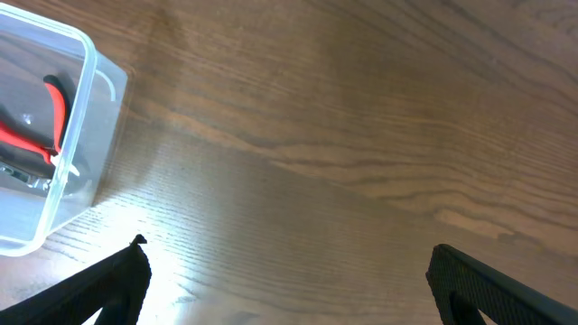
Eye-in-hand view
How far left or right should I steer the arm to line up with the pliers at (27, 144) (mm)?
left 272 mm
Estimate how much forward motion is left before the fingertips draw level with the pliers at (27, 144). In mm, please.
~209 mm
Would the container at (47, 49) remain out ahead of the end effector after it moves 100 mm forward?
yes
Move the end effector until it points at the container — how far in each direction, sideways and vertical (mm)?
left 254 mm; up 52 mm
